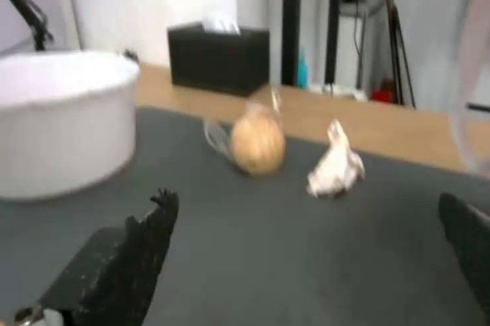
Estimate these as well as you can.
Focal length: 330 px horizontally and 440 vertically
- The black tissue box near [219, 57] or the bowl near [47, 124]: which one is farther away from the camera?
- the black tissue box
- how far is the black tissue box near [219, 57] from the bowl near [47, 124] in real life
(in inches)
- about 16.1 inches
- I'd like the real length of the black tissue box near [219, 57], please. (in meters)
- about 0.228 meters
